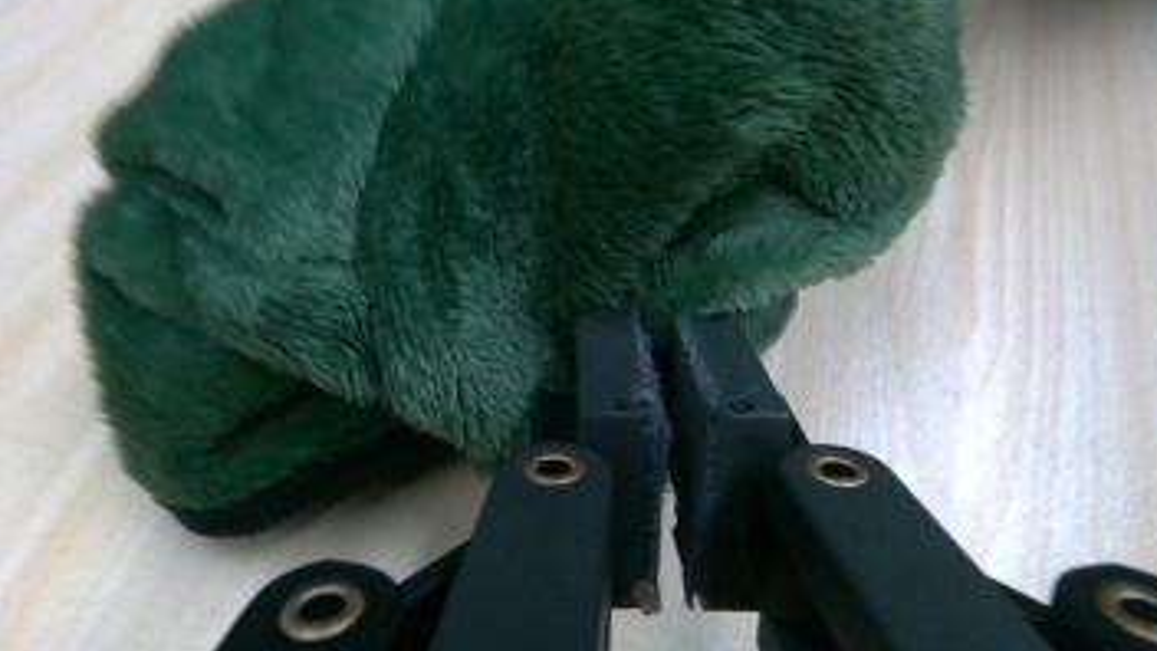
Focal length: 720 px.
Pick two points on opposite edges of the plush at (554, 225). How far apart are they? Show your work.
Actual span ~ 10.8 cm
Edge pixels: (80, 225), (902, 225)
Apparent span = 902 - 80 = 822 px
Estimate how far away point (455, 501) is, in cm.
13.0
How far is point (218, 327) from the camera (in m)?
0.105
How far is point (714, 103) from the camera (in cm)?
9.5
